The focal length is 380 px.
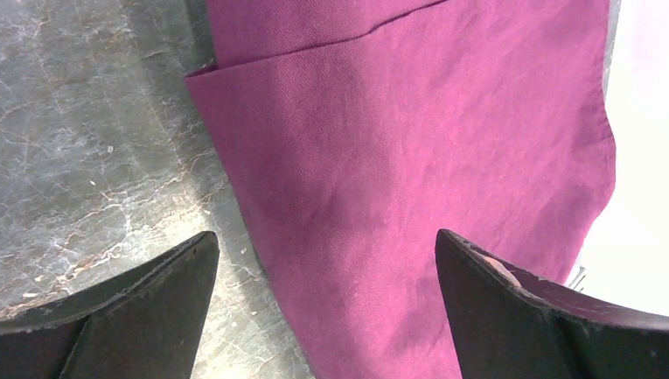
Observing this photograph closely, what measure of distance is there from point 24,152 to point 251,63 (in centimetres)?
9.5

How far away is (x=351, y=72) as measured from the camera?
0.501ft

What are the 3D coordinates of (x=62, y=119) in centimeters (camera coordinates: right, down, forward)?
(-10.7, -2.8, 14.6)

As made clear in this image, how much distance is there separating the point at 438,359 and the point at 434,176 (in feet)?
0.357

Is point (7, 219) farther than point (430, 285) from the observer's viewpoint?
No

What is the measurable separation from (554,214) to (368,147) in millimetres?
255

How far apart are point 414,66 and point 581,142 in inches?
10.63

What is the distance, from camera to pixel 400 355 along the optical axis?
0.666ft

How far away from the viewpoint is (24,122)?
0.456 ft

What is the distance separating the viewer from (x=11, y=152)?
5.44 inches

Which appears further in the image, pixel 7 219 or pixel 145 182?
pixel 145 182

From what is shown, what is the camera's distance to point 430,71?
181 mm

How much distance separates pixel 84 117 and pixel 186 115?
1.66 inches

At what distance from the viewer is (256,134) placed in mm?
143

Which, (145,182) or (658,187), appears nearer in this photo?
(145,182)

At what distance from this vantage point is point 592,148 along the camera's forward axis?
0.358m

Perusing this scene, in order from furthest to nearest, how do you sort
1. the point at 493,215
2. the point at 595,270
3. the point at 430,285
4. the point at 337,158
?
1. the point at 595,270
2. the point at 493,215
3. the point at 430,285
4. the point at 337,158

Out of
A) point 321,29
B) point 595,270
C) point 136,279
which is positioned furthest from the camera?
point 595,270

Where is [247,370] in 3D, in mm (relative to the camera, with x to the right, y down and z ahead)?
(-55, 113, 234)

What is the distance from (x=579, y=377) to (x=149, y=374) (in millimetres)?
92

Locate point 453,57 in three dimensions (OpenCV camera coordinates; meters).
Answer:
(0.059, -0.066, 0.189)

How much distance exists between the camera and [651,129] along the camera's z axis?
24.70 inches

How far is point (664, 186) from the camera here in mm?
638
